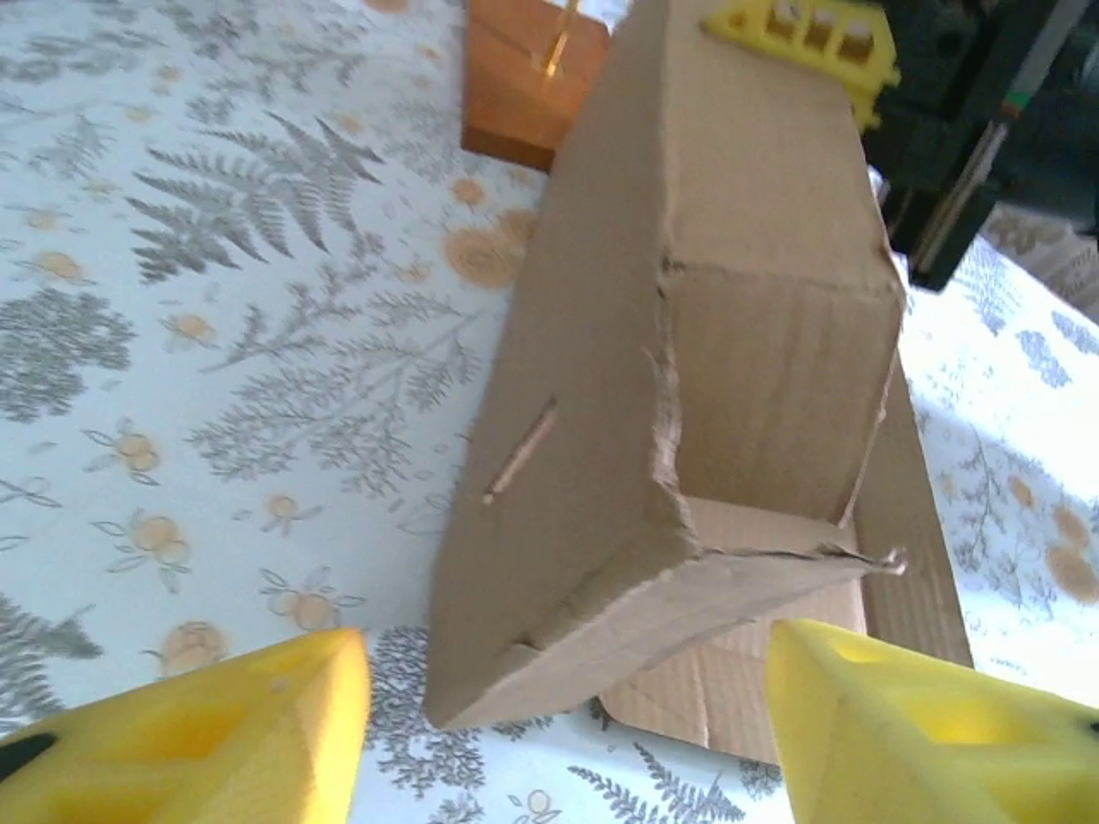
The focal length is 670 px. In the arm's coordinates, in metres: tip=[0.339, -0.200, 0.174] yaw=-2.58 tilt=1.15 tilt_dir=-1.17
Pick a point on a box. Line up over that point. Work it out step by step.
Box: at (677, 424)
Spot straight below the gripper: (401, 814)
Error right in the picture ≈ 0.015 m
Error up in the picture ≈ 0.035 m
Picture right, in the arm's axes = (cos(yaw), sin(yaw)) = (cos(-2.58), sin(-2.58)) = (-0.846, -0.533)
Picture up, in the arm's axes = (-sin(yaw), cos(yaw)) = (0.533, -0.846)
Move = error right × picture right + error up × picture up = 0.015 × (-0.846, -0.533) + 0.035 × (0.533, -0.846) = (0.006, -0.038) m
Goal = tip + move = (0.339, -0.200) + (0.006, -0.038) = (0.345, -0.238) m
Length of the move = √(0.006² + (-0.038)²) = 0.038 m
Lined up to begin with (within 0.02 m)? 0.038 ≥ 0.02, so no
